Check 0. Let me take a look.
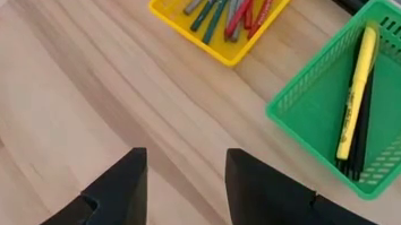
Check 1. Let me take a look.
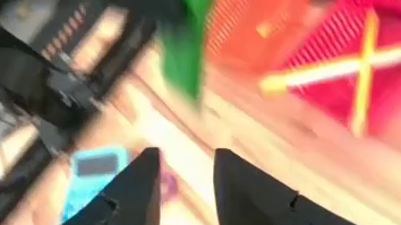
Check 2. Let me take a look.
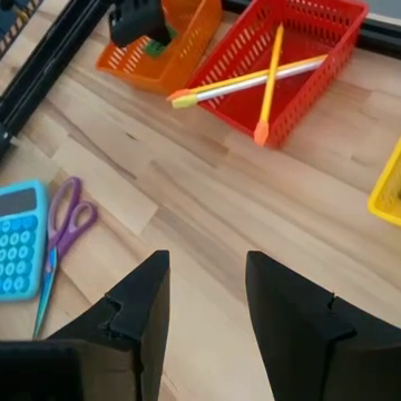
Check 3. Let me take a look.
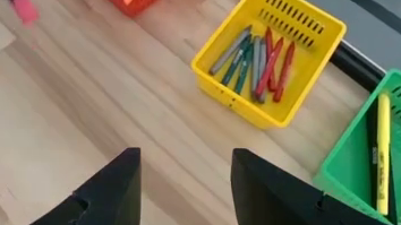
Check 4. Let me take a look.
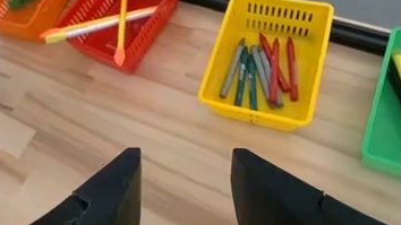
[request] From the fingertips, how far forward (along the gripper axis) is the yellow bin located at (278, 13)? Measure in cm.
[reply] Roughly 35.0 cm
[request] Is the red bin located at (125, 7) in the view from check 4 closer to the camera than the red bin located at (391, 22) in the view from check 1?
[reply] No
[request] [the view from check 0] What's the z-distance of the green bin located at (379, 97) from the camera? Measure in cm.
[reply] Roughly 36.1 cm
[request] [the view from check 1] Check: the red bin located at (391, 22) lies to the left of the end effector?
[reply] No
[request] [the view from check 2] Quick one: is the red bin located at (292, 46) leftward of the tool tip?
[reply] No
